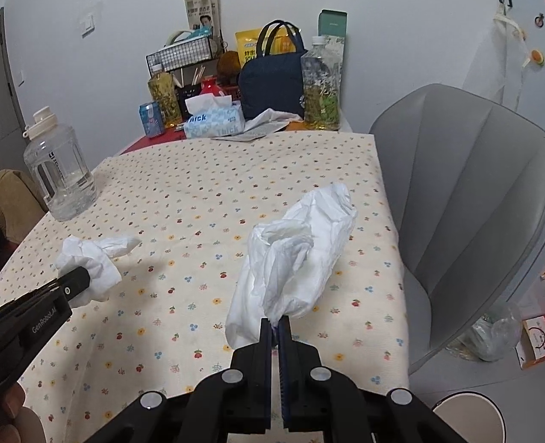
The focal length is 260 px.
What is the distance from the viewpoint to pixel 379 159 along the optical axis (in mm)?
599

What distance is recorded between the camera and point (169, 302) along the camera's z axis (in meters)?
0.234

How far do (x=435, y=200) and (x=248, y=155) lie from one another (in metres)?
0.423

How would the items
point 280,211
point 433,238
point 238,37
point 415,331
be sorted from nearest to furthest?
point 280,211 → point 415,331 → point 433,238 → point 238,37

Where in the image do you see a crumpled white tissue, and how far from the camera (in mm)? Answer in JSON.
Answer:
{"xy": [297, 249], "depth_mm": 135}

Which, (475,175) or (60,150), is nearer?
(60,150)

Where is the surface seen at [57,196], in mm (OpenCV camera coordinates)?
(-412, -66, 380)

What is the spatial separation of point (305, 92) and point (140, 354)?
23.30 inches

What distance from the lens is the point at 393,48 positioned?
2.440 feet

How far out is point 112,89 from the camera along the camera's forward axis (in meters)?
0.949

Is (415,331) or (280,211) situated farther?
(415,331)

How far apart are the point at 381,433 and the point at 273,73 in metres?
0.701

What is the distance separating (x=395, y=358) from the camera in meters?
0.169

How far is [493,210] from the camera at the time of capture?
0.359 metres

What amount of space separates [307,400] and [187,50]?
99.2 centimetres

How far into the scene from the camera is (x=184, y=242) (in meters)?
0.304

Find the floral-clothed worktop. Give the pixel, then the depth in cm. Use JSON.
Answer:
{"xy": [194, 202], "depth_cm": 37.4}

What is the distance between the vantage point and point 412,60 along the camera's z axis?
2.466 feet

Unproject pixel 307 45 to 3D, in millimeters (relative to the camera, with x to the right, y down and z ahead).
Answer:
(125, -644, 794)
